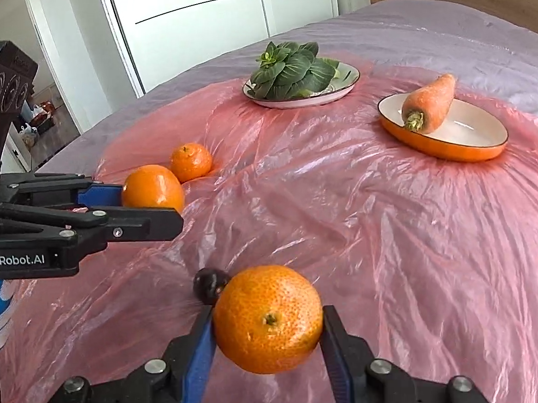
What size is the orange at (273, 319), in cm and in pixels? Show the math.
True span: about 4.2 cm
Opposite edges: (212, 319), (322, 319)
Apparent span = 322 - 212 = 110 px
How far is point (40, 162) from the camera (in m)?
2.361
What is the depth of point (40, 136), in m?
3.209
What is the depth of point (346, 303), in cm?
15.8
